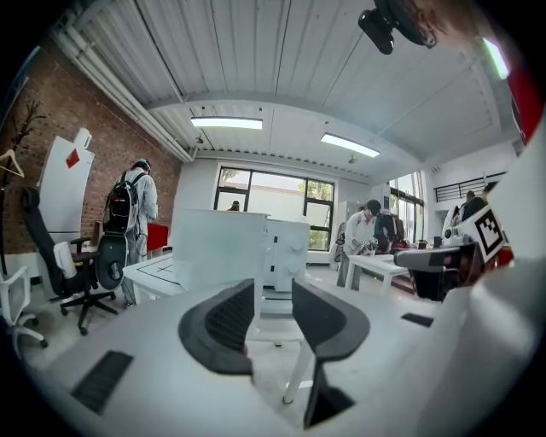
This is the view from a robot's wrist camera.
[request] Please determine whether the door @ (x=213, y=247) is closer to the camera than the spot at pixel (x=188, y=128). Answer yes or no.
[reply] Yes.
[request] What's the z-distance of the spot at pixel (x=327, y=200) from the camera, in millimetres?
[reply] 3752 mm.
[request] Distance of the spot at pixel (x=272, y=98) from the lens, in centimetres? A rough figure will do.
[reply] 143 cm.
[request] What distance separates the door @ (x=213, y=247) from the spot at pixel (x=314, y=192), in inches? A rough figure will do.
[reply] 149 in.
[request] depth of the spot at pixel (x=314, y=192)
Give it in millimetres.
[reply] 3705 mm.
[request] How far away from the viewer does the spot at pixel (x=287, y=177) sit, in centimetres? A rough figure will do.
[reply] 366 cm.
